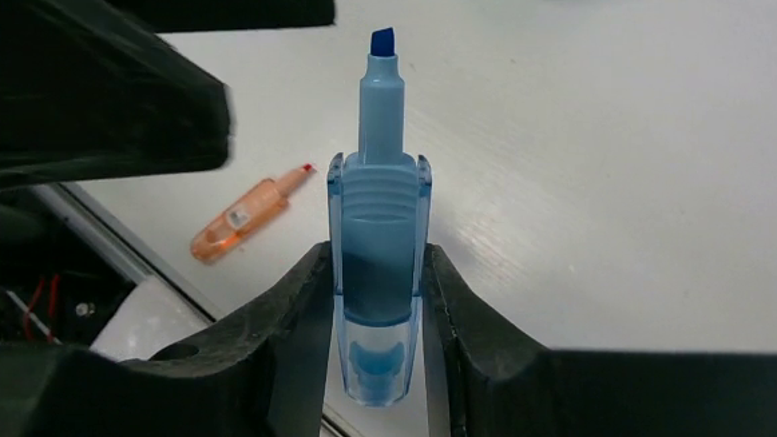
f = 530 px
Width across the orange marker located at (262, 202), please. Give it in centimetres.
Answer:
~2.7 centimetres
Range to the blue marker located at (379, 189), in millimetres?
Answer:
~130 millimetres
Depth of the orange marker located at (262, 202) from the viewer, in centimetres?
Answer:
~39.7 centimetres
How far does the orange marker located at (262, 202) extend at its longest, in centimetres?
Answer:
~11.2 centimetres
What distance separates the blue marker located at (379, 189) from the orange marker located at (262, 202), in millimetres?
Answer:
~285 millimetres
